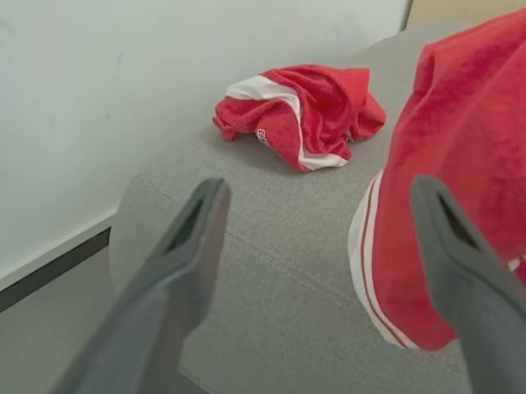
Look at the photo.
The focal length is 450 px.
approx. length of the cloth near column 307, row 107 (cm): 19.4
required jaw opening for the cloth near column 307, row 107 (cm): 11.9
